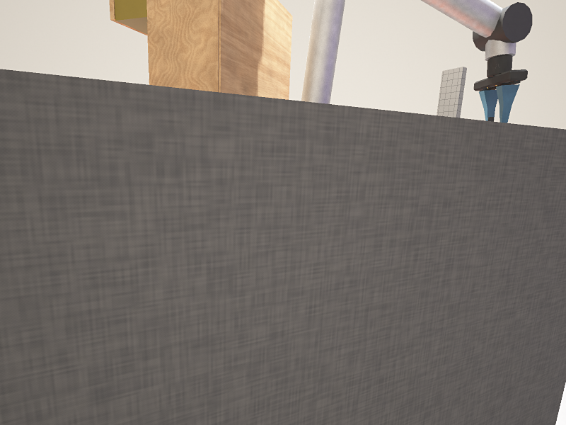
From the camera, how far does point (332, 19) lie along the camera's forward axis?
725 mm

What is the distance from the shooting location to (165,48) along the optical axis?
65.4cm

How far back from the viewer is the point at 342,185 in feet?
1.403

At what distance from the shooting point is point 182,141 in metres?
0.334

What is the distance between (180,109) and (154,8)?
45.9cm

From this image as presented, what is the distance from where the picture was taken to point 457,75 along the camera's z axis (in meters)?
1.914

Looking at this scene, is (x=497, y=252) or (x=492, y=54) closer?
(x=497, y=252)

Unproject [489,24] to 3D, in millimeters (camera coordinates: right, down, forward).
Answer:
(509, -464, 827)

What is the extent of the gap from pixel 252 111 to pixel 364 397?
1.507ft

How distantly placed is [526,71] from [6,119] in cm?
101.8

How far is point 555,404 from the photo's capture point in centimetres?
83.7

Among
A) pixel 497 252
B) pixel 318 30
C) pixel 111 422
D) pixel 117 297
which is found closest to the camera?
pixel 117 297

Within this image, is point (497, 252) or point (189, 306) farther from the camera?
point (497, 252)

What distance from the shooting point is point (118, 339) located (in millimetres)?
345

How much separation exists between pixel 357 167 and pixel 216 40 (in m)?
0.382

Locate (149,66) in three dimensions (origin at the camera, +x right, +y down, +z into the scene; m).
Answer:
(-0.268, -0.294, 0.674)

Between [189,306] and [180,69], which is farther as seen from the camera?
[180,69]

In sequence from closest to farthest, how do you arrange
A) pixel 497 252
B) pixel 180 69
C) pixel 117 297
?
1. pixel 117 297
2. pixel 497 252
3. pixel 180 69

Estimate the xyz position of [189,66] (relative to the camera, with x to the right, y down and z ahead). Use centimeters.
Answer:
(-17.8, -28.0, 64.1)

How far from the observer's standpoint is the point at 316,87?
749 mm

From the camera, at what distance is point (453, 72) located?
1.934 meters

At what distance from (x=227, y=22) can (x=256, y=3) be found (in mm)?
143

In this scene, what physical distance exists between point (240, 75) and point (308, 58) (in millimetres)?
169
